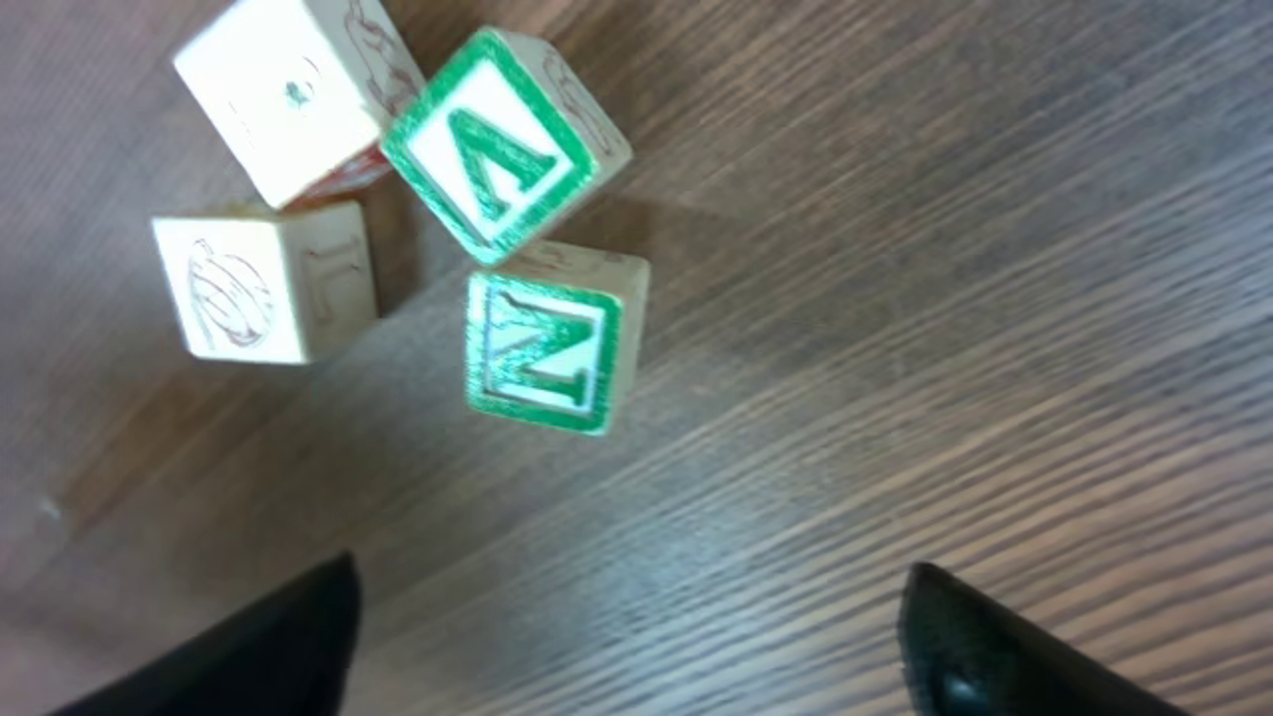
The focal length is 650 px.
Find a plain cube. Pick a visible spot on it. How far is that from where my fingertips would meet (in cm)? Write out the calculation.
Where the fingertips would meet: at (628, 593), depth ~ 9.5 cm
Plain cube: at (271, 287), depth ~ 12.8 cm
Forward = object depth - fingertip depth = 12.8 - 9.5 = 3.3 cm
Right of the fingertips ~ -7.1 cm
Down from the fingertips ~ -4.9 cm
Distance = sqrt(forward**2 + right**2 + down**2) = sqrt(3.3**2 + (-7.1)**2 + (-4.9)**2) = 9.2 cm
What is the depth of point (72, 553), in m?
0.22
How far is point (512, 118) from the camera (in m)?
0.11
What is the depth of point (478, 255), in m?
0.12
